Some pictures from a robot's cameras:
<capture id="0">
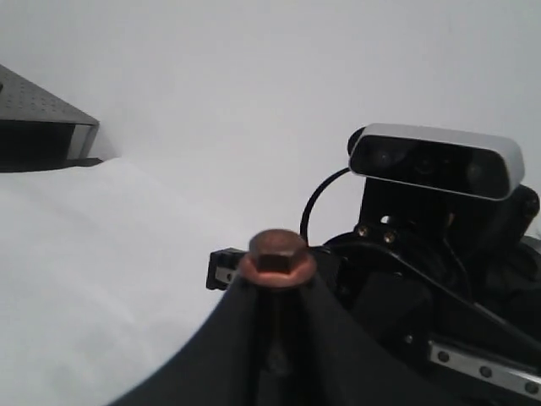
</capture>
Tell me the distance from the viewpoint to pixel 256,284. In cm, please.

Around 10.2 cm.

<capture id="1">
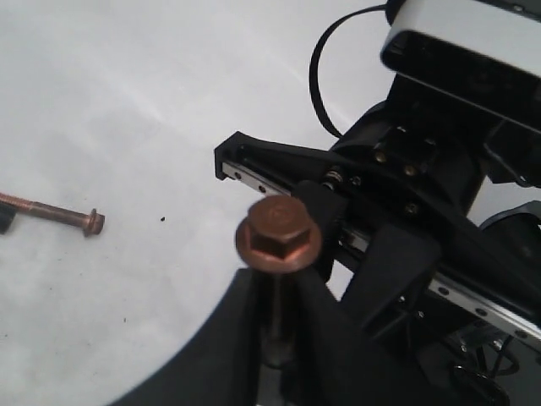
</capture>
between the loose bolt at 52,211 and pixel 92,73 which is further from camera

Pixel 92,73.

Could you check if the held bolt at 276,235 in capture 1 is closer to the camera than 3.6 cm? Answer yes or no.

No.

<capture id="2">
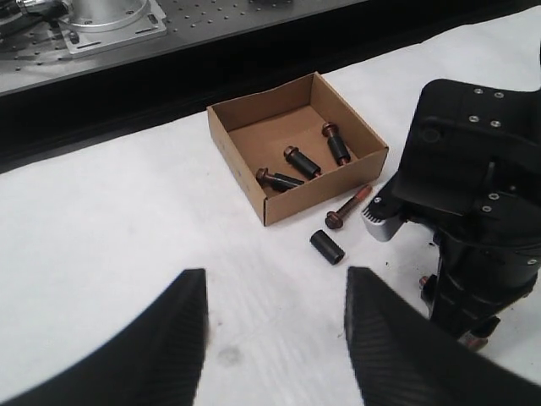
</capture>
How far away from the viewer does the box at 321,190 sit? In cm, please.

Around 43.7 cm.

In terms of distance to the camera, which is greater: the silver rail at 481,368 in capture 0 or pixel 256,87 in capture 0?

Pixel 256,87 in capture 0.

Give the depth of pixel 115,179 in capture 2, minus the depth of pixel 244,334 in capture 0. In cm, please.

39.5 cm.

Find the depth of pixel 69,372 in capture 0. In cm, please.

Around 33.9 cm.

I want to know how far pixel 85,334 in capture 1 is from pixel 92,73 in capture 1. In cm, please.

Around 25.6 cm.

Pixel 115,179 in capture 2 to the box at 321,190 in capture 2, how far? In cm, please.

Around 23.4 cm.

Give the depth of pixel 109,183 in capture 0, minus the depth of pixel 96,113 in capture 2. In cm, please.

16.4 cm.

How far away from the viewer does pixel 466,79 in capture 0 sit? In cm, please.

Around 64.4 cm.

